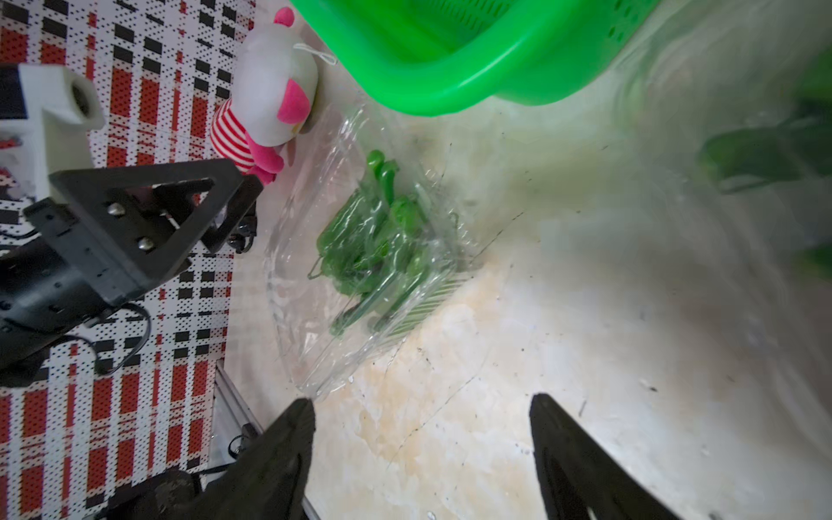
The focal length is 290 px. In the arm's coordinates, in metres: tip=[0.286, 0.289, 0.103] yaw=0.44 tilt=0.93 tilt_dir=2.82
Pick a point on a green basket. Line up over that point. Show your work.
Green basket: at (437, 71)
Spot straight below the gripper: (536, 370)
Offset right in the picture: about 0.012 m, ignoring height (the point only appears left of the landing spot because of the viewpoint)
Offset up in the picture: about 0.107 m
Picture right, in the arm's axes = (cos(yaw), sin(yaw)) = (cos(0.44), sin(0.44)) = (0.905, 0.426)
Picture up, in the arm's axes = (-sin(yaw), cos(yaw)) = (-0.426, 0.905)
Move = offset right * picture right + offset up * picture up = 0.012 * (0.905, 0.426) + 0.107 * (-0.426, 0.905) = (-0.035, 0.102) m
New position = tip + move = (0.286, 0.289) + (-0.035, 0.102) = (0.251, 0.391) m
Length of the move = sqrt((-0.035)^2 + 0.102^2) = 0.108 m
Already lined up (within 0.02 m)? 0.108 >= 0.02, so no
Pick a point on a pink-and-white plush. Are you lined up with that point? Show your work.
Pink-and-white plush: at (258, 120)
Spot straight below the gripper: (536, 370)
Offset right in the picture: about -0.265 m
Offset up in the picture: about 0.213 m
Picture right, in the arm's axes = (cos(yaw), sin(yaw)) = (cos(0.44), sin(0.44)) = (0.905, 0.426)
Picture up, in the arm's axes = (-sin(yaw), cos(yaw)) = (-0.426, 0.905)
Move = offset right * picture right + offset up * picture up = -0.265 * (0.905, 0.426) + 0.213 * (-0.426, 0.905) = (-0.331, 0.080) m
New position = tip + move = (0.286, 0.289) + (-0.331, 0.080) = (-0.045, 0.369) m
Length of the move = sqrt((-0.331)^2 + 0.080^2) = 0.341 m
Lined up (within 0.02 m)? 0.341 >= 0.02, so no
